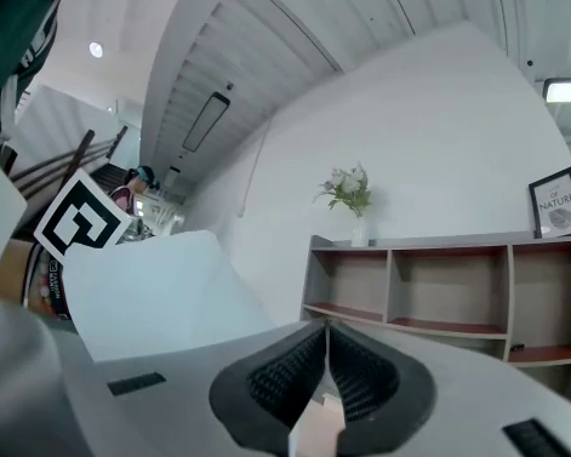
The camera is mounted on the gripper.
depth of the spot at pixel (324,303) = 75.2 centimeters
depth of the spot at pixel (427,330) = 39.0 centimeters
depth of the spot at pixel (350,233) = 77.3 centimeters
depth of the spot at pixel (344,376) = 8.2 centimeters
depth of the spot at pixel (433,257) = 49.0 centimeters
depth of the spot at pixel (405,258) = 56.1 centimeters
